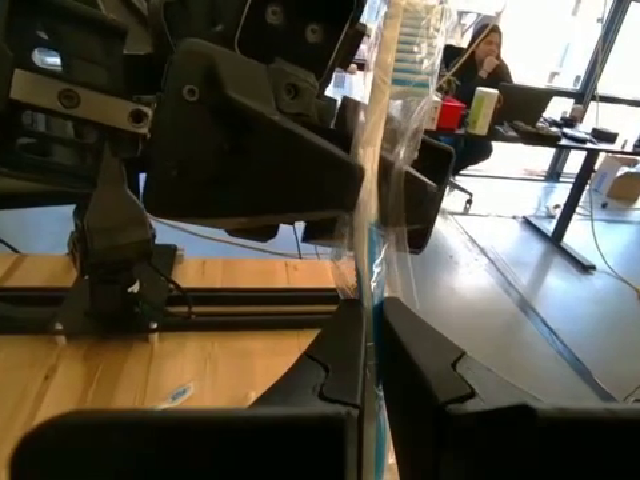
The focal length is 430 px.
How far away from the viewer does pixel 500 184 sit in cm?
397.3

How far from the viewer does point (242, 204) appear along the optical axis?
0.432ft

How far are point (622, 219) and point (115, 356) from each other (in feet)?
14.30

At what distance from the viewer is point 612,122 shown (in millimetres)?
4179

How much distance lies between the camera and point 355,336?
8.0 centimetres

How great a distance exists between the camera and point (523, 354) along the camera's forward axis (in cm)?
195.3

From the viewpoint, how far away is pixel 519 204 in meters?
3.58

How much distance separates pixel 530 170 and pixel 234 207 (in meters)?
4.72

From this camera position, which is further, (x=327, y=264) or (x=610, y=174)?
(x=610, y=174)

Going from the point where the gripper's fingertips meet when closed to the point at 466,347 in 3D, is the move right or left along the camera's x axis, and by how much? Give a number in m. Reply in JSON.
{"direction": "right", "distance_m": 0.651}

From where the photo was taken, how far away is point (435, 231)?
3010 mm

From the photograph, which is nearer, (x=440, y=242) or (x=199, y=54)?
(x=199, y=54)

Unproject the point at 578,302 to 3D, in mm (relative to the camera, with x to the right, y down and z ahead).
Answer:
(1487, 357, 2424)

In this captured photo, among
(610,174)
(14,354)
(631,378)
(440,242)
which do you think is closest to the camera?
(14,354)

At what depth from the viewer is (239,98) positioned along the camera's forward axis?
0.12 meters

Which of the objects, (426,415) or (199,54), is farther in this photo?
(199,54)

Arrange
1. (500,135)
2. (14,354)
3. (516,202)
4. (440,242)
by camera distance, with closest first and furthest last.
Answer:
(14,354) → (500,135) → (440,242) → (516,202)

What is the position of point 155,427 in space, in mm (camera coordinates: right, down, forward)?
(-13, 15, 35)

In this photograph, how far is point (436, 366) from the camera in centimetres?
6.8

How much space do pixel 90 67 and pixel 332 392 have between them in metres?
0.14

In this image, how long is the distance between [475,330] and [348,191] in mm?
2134

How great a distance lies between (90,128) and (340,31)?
98mm

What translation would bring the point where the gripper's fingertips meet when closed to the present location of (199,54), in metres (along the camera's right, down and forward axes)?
(-0.049, -0.073, 0.018)

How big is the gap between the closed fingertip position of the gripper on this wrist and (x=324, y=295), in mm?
560

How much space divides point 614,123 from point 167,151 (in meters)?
5.17

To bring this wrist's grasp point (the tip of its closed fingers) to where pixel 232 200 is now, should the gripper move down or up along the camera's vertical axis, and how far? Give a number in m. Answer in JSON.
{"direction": "up", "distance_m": 0.030}

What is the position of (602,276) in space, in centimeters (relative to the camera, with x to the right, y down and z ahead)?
(183.6, 23.9, 273.1)
